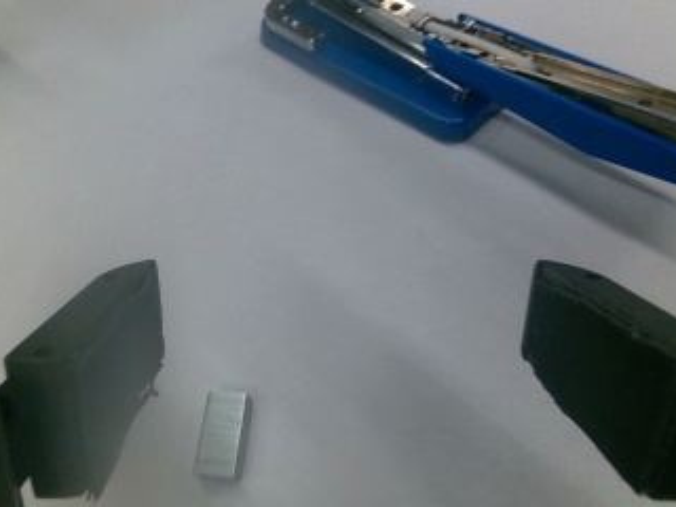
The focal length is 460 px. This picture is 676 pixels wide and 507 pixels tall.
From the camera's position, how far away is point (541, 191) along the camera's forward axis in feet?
0.60

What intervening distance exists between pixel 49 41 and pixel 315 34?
0.17 m

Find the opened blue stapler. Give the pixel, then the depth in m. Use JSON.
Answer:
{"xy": [497, 79], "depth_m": 0.176}

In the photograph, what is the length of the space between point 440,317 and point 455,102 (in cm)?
9.3

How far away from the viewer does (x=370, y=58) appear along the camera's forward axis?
214 mm

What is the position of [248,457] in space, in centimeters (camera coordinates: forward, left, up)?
(13.8, 2.8, -6.2)

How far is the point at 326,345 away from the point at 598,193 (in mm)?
119

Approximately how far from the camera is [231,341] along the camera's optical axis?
0.517ft

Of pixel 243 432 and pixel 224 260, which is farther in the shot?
pixel 224 260

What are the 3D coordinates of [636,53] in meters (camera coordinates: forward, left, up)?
(0.221, -0.137, 0.092)

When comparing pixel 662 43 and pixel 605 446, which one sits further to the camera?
pixel 662 43

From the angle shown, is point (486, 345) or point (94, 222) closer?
point (486, 345)

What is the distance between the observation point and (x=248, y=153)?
205 millimetres

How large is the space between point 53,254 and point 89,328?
0.455 feet

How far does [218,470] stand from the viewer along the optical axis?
129 millimetres

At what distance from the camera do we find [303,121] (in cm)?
21.3

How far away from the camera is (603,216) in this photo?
176 mm

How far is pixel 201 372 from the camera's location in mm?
152
